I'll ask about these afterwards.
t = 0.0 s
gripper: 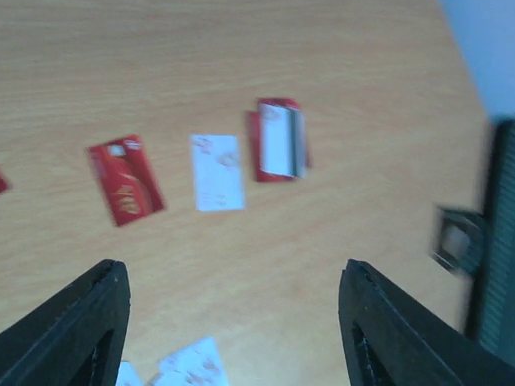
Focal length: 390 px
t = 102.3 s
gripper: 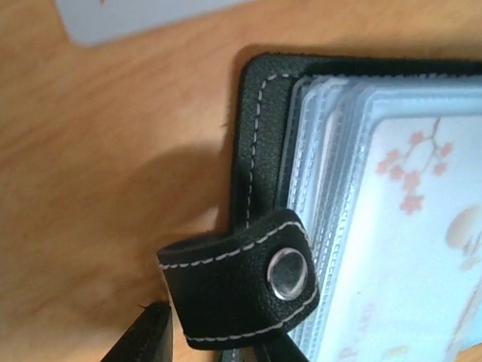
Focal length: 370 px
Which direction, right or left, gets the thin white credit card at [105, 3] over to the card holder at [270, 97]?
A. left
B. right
B. right

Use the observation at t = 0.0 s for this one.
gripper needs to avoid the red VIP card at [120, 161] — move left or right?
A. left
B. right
B. right

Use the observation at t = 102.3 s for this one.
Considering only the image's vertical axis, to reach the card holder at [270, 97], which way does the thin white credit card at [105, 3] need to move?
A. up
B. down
B. down

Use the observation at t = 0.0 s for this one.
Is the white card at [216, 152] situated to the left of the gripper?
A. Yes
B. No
A. Yes

